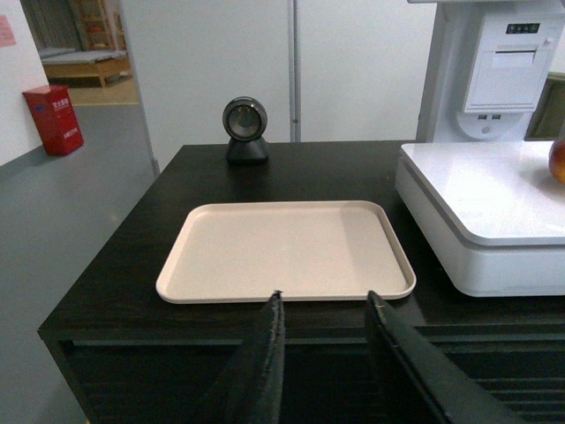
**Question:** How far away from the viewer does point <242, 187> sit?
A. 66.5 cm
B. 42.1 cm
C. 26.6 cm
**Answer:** A.

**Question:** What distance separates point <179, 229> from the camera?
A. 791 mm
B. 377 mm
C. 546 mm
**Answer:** C.

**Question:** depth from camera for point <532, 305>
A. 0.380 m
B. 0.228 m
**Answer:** A.

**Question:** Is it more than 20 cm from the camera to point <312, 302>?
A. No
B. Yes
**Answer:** B.

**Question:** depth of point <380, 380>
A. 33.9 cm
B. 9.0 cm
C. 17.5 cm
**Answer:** B.

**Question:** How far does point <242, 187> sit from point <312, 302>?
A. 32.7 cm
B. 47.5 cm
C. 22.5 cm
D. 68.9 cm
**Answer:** A.

